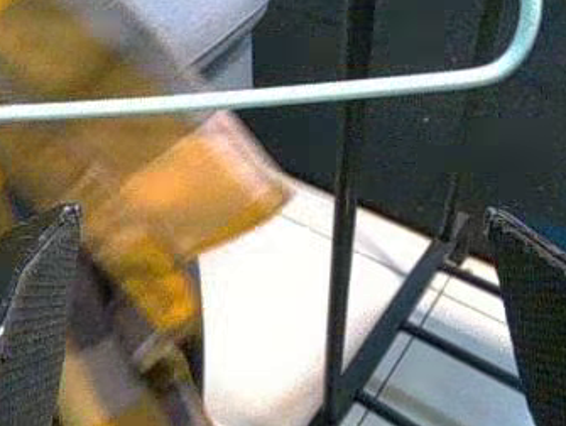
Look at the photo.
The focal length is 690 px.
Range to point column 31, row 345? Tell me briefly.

Along the camera's viewing axis, point column 31, row 345 is 3.4 inches out.

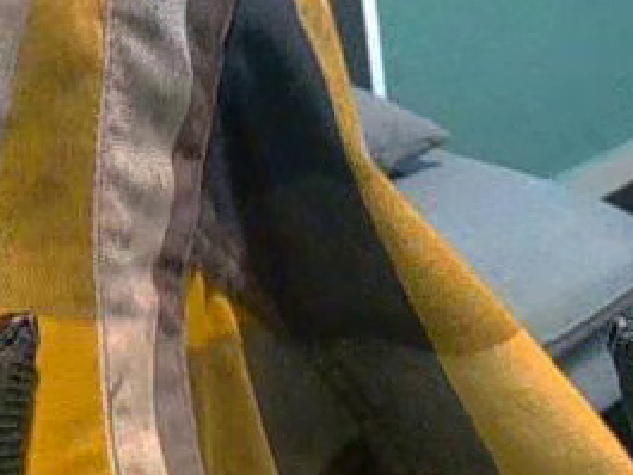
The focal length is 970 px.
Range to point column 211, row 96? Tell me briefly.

Along the camera's viewing axis, point column 211, row 96 is 5.8 inches out.

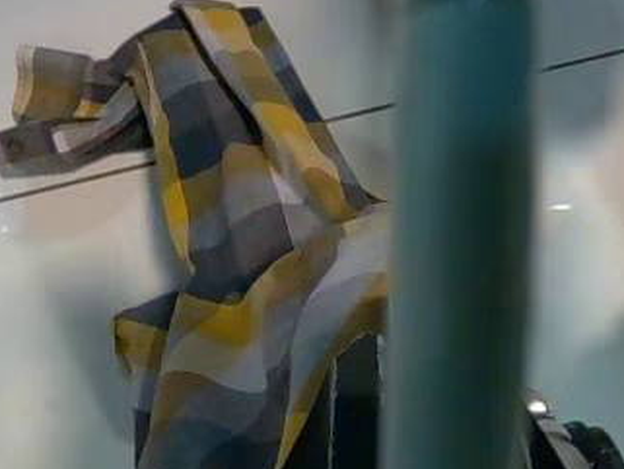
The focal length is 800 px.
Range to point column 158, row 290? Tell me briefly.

Along the camera's viewing axis, point column 158, row 290 is 26.3 inches out.

